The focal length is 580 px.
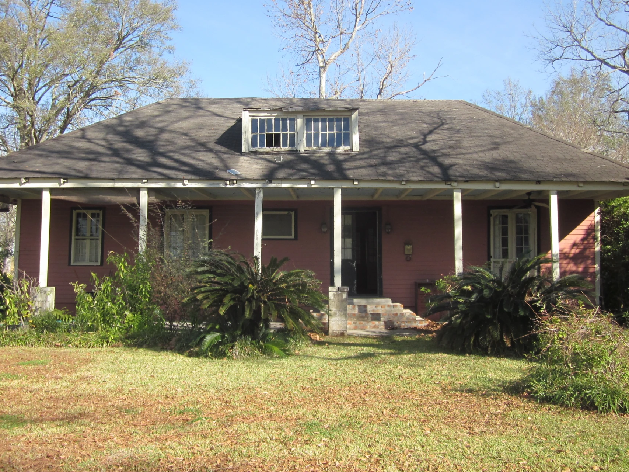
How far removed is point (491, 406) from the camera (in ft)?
20.0

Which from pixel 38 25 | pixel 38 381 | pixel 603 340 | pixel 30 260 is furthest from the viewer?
pixel 38 25

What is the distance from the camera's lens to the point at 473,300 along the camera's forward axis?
8.92 meters

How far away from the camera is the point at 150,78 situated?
90.5 feet

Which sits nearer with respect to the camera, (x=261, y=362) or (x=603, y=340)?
(x=603, y=340)

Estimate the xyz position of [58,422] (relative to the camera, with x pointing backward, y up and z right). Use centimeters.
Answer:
(-553, -176, -243)

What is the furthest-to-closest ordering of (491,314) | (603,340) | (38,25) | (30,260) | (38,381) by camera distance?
1. (38,25)
2. (30,260)
3. (491,314)
4. (38,381)
5. (603,340)

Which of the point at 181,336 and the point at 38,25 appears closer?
the point at 181,336

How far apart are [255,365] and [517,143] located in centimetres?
879

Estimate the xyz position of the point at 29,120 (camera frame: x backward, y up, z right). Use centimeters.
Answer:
(-2587, 524, -1297)

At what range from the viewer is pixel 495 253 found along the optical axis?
14364 millimetres

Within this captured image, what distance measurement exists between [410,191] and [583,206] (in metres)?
4.53

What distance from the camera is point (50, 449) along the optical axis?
15.7ft

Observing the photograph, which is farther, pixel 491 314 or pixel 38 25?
pixel 38 25

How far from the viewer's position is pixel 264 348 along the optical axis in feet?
29.0

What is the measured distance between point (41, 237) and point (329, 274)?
6.60 metres

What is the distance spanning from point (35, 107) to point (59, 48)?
114 inches

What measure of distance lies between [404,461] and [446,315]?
5.18m

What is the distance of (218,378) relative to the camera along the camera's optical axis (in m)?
7.39

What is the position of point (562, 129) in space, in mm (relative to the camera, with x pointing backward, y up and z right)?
(-34432, 6268, 14648)

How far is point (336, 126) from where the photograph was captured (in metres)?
13.7

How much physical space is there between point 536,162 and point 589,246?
119 inches

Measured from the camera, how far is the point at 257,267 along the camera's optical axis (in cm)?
964
